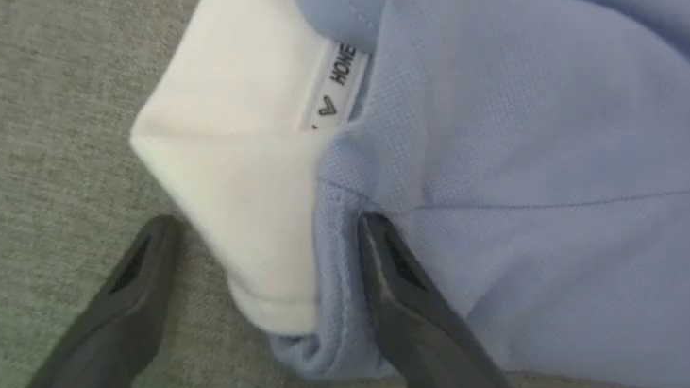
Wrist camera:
| point <545, 62> depth estimate | 11.4 cm. |
| point <614, 2> vs point <353, 248> nearer camera | Point <353, 248>. |
| point <234, 75> distance to camera | 10.8 cm. |
| point <353, 248> to point <452, 123> dist | 3.7 cm. |
